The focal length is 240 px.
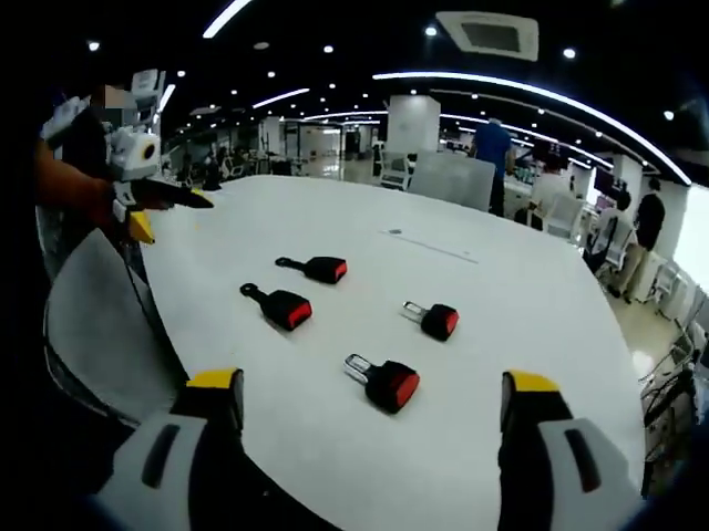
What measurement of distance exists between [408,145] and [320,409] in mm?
5530

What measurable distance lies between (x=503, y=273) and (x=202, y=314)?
0.65 meters

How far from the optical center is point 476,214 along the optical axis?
1.03 m

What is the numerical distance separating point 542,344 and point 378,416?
286 mm

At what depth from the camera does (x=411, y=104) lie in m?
4.30

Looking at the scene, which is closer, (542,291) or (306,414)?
(306,414)

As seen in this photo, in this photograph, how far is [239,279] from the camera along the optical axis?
455 mm

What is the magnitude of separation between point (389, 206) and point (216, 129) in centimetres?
627.0

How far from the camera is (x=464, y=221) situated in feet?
2.91

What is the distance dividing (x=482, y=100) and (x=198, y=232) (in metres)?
6.06

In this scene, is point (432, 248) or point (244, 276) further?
point (432, 248)

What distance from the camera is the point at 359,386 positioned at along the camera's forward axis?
24.8 cm

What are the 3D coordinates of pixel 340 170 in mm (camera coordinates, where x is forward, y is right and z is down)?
(5669, -573, -2614)

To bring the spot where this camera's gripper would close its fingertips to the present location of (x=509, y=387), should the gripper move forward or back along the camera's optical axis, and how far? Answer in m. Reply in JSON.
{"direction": "back", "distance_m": 0.045}

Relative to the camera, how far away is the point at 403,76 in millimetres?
3574

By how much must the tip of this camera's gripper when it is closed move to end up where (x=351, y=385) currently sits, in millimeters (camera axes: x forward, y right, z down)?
(124, -17, 71)

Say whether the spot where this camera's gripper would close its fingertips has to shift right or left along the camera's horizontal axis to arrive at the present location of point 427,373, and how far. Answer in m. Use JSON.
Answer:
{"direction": "right", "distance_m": 0.076}

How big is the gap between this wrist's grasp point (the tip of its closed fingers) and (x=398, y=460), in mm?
127

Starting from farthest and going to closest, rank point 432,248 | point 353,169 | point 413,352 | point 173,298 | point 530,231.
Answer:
point 353,169 → point 530,231 → point 432,248 → point 173,298 → point 413,352

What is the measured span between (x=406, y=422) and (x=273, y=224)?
78.7cm

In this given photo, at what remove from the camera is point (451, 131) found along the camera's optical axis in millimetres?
5445

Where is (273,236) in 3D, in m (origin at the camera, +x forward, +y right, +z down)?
(0.688, -0.279, -0.110)

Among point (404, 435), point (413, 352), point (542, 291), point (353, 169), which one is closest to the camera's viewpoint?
point (404, 435)

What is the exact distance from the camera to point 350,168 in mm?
5838

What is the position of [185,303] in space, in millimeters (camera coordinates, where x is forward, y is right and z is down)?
(364, -351, 64)

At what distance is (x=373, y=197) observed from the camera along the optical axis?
4.072ft
